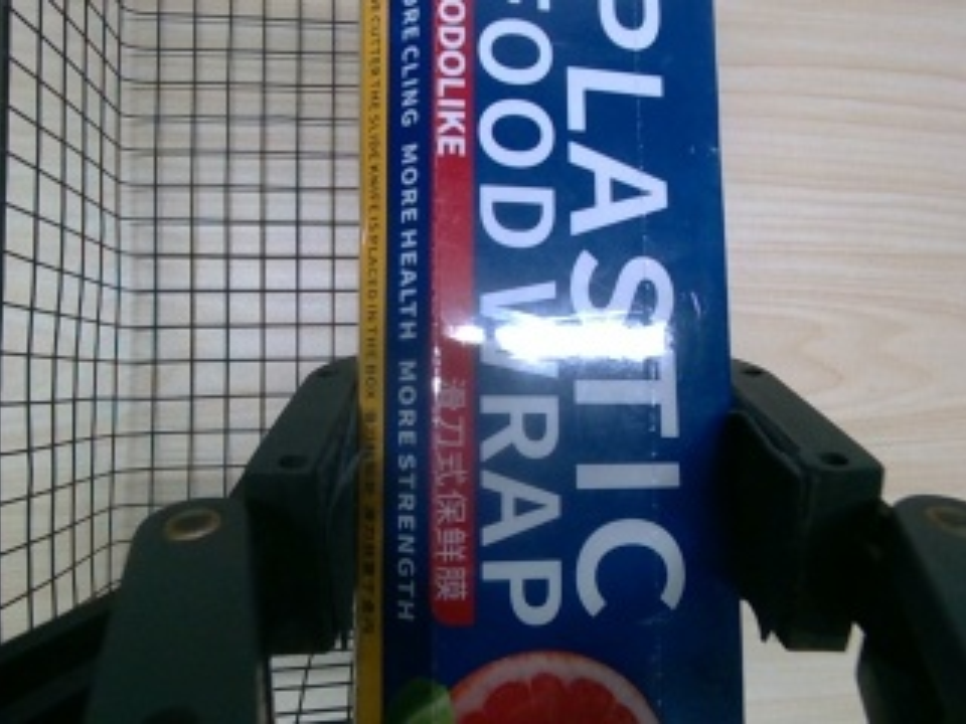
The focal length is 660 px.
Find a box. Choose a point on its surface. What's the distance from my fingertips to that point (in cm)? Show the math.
Where the fingertips would meet: pixel (527, 405), depth: about 11.4 cm
Box: pixel (547, 601), depth: about 7.6 cm
Forward = object depth - fingertip depth = 7.6 - 11.4 = -3.8 cm
Right of the fingertips: about -0.1 cm
Down from the fingertips: about 2.0 cm
Total distance = sqrt(forward^2 + right^2 + down^2) = sqrt((-3.8)^2 + (-0.1)^2 + 2.0^2) = 4.3 cm
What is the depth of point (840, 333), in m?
0.274
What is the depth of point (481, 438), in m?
0.078
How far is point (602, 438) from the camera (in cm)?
8.0
